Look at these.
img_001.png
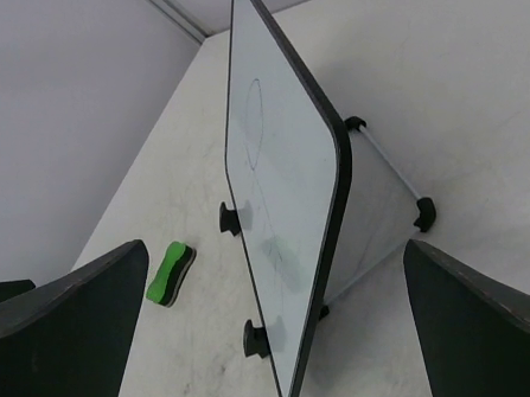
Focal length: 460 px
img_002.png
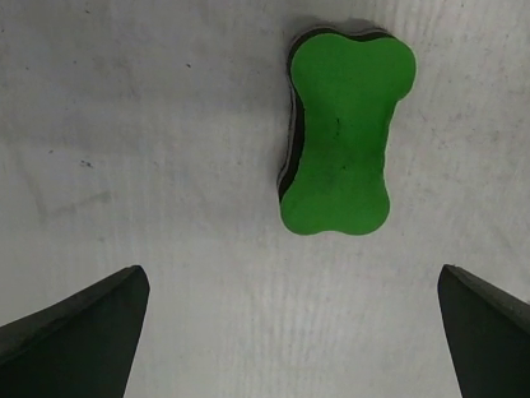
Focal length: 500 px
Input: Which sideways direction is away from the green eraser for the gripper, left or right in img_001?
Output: Right
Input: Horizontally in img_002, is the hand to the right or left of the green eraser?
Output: Left
